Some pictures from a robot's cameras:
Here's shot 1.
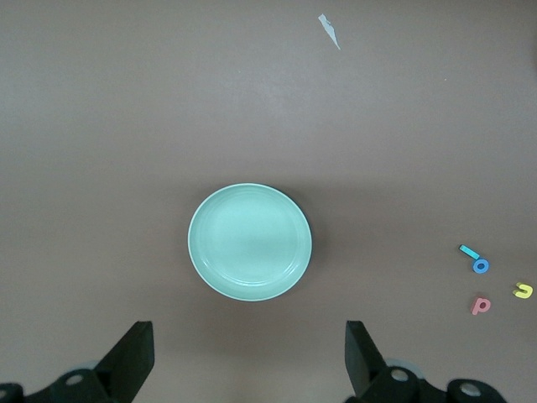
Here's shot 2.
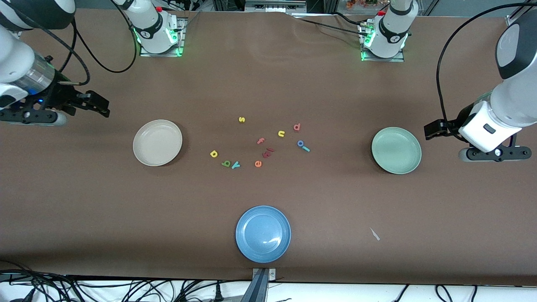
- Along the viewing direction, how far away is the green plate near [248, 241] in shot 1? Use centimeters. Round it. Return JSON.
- {"answer_cm": 54}
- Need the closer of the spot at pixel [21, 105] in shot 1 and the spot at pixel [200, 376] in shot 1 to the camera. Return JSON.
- {"answer": "spot at pixel [21, 105] in shot 1"}
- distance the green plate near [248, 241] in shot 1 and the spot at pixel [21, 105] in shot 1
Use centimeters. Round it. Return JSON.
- {"answer_cm": 42}
